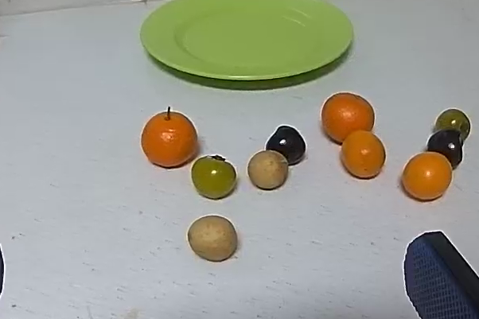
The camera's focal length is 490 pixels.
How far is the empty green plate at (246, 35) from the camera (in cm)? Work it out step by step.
Actual size ≈ 21.6 cm
Edge pixels: (139, 37), (354, 37)
Apparent size = 354 - 139 = 215 px
Distance from the camera = focal length · actual size / apparent size = 490 · 21.6 / 215 = 49.2 cm
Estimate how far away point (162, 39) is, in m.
0.49
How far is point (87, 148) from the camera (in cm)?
37.4
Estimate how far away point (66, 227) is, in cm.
30.3
